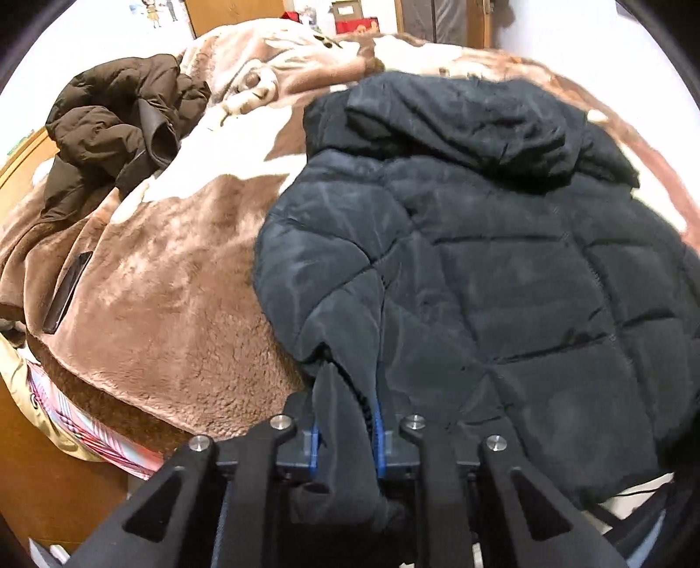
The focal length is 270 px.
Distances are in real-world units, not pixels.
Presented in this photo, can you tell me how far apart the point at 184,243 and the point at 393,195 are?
0.746 feet

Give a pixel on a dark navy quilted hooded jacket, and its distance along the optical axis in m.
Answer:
(481, 261), 0.153 m

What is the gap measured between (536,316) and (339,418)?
0.418 ft

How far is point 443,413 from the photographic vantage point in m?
0.108

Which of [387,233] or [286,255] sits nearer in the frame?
[286,255]

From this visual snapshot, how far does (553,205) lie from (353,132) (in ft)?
0.710

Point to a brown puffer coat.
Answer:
(118, 126)

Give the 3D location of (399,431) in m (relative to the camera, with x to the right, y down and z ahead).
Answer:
(0.016, 0.041, 0.075)

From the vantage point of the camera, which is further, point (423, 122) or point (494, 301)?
point (423, 122)

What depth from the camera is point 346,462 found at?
7.1 centimetres

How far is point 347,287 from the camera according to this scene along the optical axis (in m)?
0.121

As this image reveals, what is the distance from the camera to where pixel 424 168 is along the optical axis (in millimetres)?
216

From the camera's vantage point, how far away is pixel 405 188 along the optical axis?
19.6cm

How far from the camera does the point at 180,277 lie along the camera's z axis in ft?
0.677

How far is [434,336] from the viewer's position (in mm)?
125

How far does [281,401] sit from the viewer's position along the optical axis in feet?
0.459

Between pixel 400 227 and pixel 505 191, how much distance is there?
0.124m

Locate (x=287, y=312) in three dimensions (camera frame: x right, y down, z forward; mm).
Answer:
(-25, 5, 114)

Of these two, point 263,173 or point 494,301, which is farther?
point 263,173
